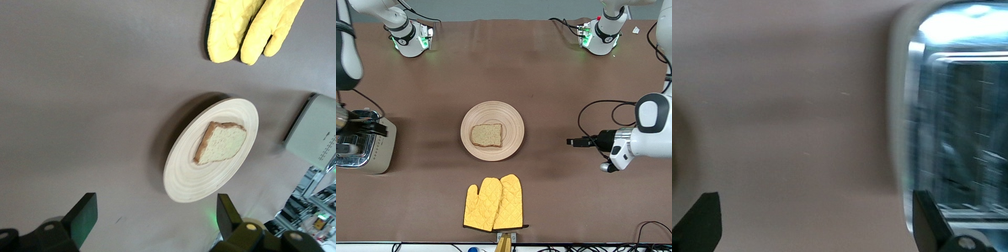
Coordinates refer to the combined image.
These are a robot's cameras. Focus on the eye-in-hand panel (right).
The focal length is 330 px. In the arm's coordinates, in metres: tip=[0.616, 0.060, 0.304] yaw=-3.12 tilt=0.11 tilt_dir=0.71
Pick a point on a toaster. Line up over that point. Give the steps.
Toaster: pixel (996, 114)
Where the gripper would land: (847, 80)
Gap right in the picture ≈ 0.142 m
Gap up in the picture ≈ 0.002 m
Picture right, in the arm's axes = (cos(yaw), sin(yaw)) = (cos(-3.12), sin(-3.12)) = (-1.000, -0.022)
Picture up, in the arm's axes = (-sin(yaw), cos(yaw)) = (0.022, -1.000)
Move = gap right × picture right + gap up × picture up = 0.142 × (-1.000, -0.022) + 0.002 × (0.022, -1.000) = (-0.142, -0.005) m
Goal = tip + move = (0.616, 0.060) + (-0.142, -0.005) = (0.474, 0.055) m
Length of the move = √((-0.142)² + (-0.005)²) = 0.142 m
Already lined up (within 0.02 m)? 0.142 ≥ 0.02, so no
